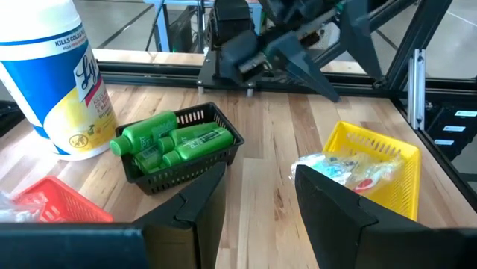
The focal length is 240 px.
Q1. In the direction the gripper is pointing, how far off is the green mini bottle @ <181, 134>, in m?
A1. Roughly 0.224 m

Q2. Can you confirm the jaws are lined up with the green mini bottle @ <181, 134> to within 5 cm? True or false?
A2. False

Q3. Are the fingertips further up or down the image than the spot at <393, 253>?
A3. Up

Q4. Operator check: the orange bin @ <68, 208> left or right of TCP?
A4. Left

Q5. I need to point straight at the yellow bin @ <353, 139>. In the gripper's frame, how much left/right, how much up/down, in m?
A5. Right: 0.161 m, then down: 0.074 m

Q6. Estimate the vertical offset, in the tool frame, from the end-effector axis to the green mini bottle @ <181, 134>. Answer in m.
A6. Down: 0.059 m

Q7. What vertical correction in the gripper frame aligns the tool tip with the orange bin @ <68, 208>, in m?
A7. Down: 0.123 m

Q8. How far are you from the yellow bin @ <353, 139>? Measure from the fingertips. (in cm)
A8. Roughly 30.4 cm

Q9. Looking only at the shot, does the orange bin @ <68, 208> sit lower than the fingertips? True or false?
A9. True

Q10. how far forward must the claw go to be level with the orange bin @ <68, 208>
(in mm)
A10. Roughly 143 mm

